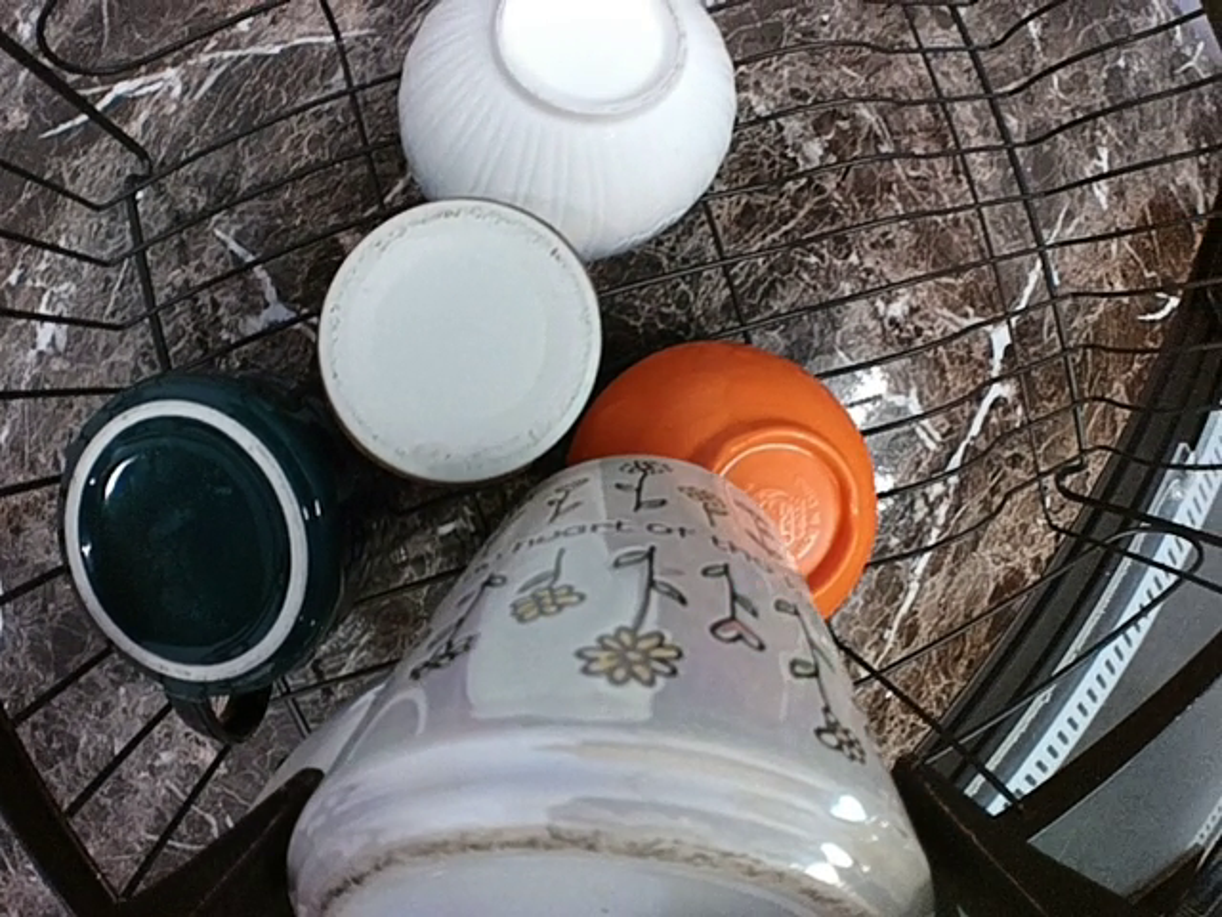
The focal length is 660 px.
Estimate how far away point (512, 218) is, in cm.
14.1
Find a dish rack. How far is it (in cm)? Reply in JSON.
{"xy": [961, 170], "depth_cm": 26.9}
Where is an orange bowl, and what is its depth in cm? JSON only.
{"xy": [732, 409], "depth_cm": 19.2}
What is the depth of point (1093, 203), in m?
0.283
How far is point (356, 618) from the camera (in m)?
0.249
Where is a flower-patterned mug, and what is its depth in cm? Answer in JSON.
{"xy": [621, 726], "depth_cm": 6.3}
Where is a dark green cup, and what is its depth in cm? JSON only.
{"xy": [205, 530], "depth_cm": 13.5}
